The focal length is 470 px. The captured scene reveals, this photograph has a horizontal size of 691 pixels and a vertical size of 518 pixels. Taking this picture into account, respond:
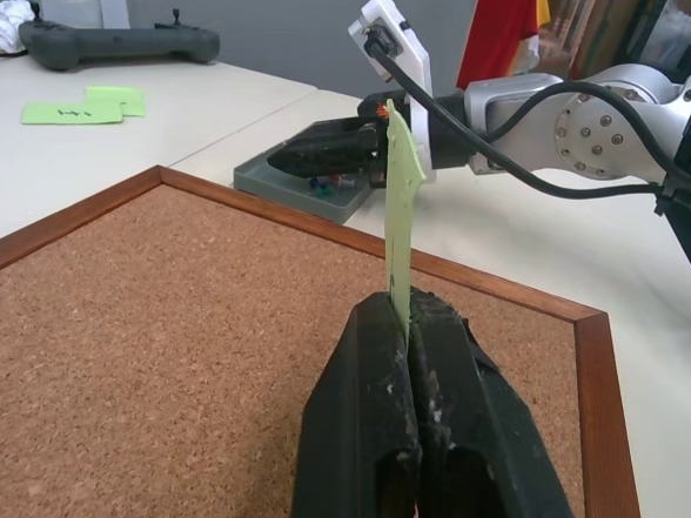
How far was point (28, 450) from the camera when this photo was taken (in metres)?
0.143

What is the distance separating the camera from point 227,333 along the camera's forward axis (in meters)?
0.196

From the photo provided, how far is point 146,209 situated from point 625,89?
0.275 metres

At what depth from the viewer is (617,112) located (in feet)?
0.808

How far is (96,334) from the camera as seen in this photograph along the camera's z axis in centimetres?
18.6

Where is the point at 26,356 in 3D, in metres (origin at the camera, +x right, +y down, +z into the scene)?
(-0.118, 0.036, 0.172)

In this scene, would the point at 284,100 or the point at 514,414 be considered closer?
the point at 514,414

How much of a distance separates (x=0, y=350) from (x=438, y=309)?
17.3 cm

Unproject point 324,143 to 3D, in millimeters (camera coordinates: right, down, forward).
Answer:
(-13, -73, 297)

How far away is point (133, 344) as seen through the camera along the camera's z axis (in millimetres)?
184

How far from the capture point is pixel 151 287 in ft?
0.703

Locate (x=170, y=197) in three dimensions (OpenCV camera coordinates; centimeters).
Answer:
(-10.6, -3.7, 28.5)

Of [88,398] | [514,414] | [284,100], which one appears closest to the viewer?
[514,414]

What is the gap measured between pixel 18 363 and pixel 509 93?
28.0 centimetres

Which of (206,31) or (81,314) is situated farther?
(206,31)

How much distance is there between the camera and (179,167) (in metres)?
0.351

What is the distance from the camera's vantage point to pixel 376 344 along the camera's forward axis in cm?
7.0

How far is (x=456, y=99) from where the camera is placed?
11.79 inches

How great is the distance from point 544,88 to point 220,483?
0.254m

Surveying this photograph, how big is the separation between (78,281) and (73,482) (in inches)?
3.97

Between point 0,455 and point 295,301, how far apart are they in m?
0.120

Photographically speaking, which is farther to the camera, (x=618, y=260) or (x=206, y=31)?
(x=206, y=31)

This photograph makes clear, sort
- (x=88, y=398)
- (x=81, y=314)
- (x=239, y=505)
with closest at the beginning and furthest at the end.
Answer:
(x=239, y=505) < (x=88, y=398) < (x=81, y=314)
